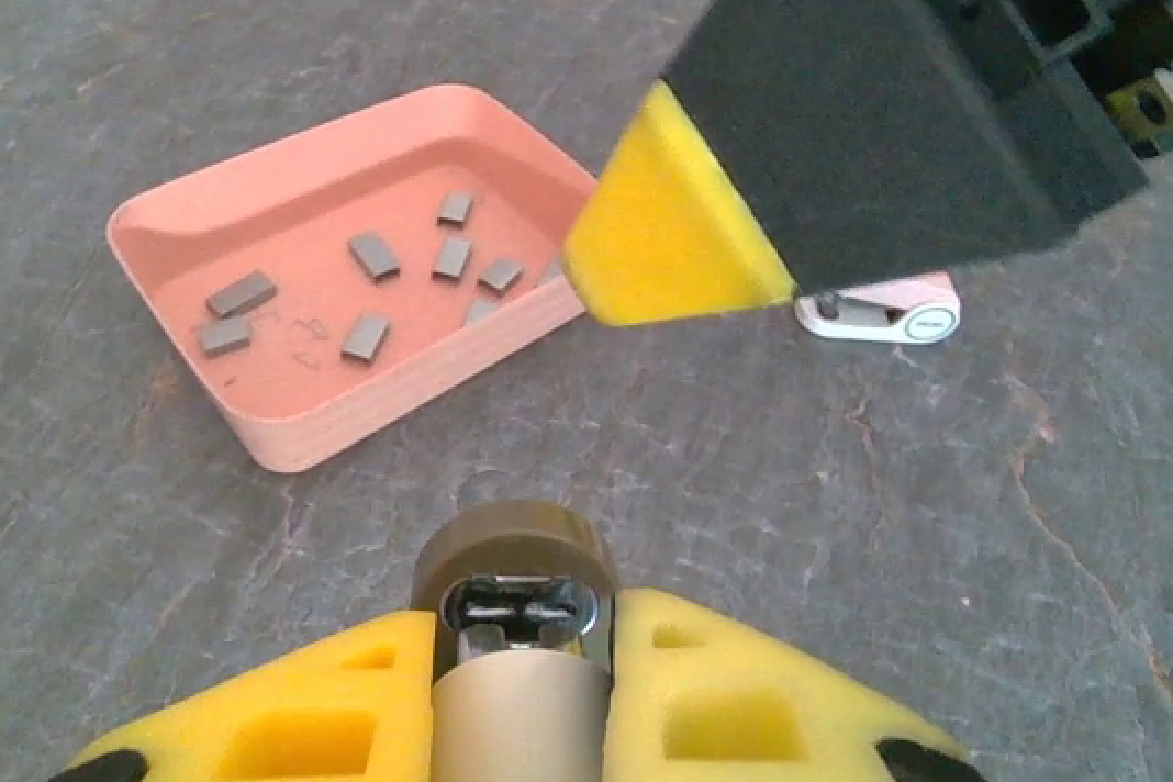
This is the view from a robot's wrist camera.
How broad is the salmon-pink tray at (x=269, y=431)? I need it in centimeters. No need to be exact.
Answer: 18 cm.
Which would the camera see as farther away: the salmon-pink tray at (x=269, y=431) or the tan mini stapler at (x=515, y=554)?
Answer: The salmon-pink tray.
